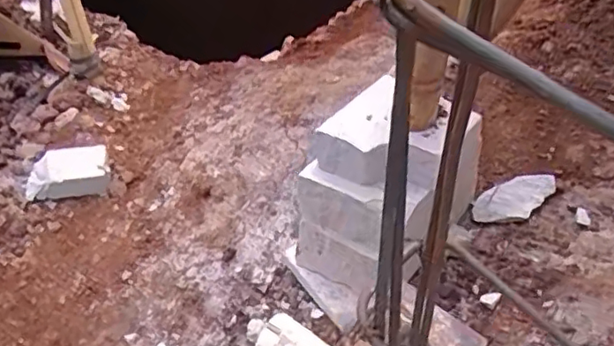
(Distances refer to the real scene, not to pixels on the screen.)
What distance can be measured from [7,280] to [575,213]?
1118 mm

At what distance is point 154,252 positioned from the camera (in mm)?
1272

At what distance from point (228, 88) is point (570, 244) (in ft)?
3.223

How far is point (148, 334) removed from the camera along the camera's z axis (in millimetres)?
1169

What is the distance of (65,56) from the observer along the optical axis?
1.777m

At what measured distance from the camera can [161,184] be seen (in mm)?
1397

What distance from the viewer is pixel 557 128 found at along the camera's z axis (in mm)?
1313

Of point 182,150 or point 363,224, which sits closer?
point 363,224

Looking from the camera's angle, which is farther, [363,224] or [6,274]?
[6,274]

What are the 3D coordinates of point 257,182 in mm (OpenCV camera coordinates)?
(-108, 20, 1339)

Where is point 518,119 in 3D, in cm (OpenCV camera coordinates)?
(46.5, -11.8, 136.3)

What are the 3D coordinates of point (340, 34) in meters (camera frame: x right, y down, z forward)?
(0.110, -0.457, 2.049)

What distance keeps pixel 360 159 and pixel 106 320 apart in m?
0.592

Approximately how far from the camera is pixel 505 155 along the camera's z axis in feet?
4.317

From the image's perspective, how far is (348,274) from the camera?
3.608 ft

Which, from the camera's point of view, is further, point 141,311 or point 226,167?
point 226,167

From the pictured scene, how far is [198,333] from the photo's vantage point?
1.178m

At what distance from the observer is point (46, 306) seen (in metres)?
1.213

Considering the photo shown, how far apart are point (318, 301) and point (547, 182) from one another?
1.641ft

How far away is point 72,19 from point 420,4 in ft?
5.364

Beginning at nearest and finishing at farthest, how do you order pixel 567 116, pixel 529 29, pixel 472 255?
pixel 472 255 → pixel 567 116 → pixel 529 29

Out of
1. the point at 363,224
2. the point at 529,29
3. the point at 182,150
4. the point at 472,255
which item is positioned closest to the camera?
the point at 363,224

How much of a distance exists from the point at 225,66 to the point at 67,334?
915 mm
